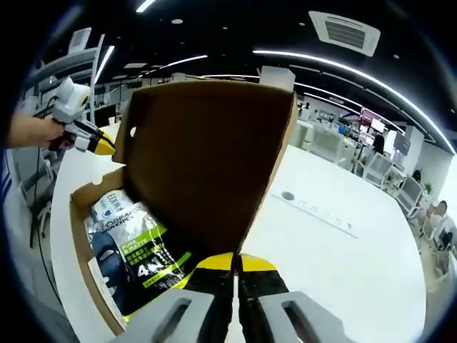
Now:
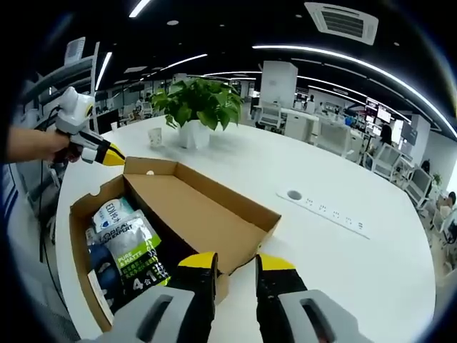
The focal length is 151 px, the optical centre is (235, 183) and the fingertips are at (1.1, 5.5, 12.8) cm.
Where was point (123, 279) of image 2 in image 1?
[127, 266]
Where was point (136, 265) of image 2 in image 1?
[140, 252]
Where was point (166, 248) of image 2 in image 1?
[171, 236]
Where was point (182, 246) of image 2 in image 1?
[188, 234]
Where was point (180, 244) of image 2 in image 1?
[186, 232]
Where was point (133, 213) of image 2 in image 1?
[137, 203]
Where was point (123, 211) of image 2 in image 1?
[126, 201]
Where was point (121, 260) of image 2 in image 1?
[124, 247]
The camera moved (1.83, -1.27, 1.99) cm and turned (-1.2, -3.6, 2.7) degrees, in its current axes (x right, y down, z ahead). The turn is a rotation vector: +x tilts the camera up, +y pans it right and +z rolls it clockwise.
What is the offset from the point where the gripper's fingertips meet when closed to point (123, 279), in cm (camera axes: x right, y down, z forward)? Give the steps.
Same point in image 1: (127, 266)
Lens distortion: too large to triangulate
Depth ≈ 11.3 cm
Right of the camera ≈ -13.3 cm
Down from the camera ≈ 11.4 cm
From the fingertips = (right, down, depth) - fingertips = (-13.3, 11.4, 11.3) - (1.1, 5.5, 12.8) = (-14.4, 5.9, -1.5) cm
Between the fingers? no
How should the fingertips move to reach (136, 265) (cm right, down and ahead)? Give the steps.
Same point in image 1: (140, 252)
Lens distortion: too large to triangulate
Depth ≈ 13.5 cm
Right of the camera ≈ -12.3 cm
Down from the camera ≈ 10.1 cm
From the fingertips = (right, down, depth) - fingertips = (-12.3, 10.1, 13.5) - (1.1, 5.5, 12.8) = (-13.4, 4.6, 0.7) cm
Between the fingers? no
